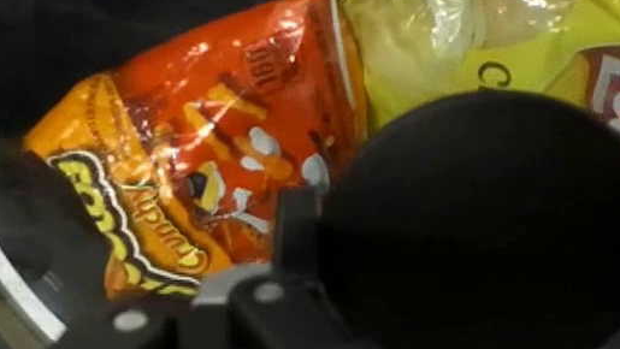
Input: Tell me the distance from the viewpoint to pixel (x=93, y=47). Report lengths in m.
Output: approximately 0.273 m
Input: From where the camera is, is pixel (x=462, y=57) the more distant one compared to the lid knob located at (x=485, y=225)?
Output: yes
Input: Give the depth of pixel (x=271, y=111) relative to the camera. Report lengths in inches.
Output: approximately 10.6 in
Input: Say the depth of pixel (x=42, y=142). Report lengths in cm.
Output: approximately 27.6 cm
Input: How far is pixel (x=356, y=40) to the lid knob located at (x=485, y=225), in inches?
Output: approximately 5.5 in
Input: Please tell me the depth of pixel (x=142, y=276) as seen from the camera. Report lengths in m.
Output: approximately 0.278 m
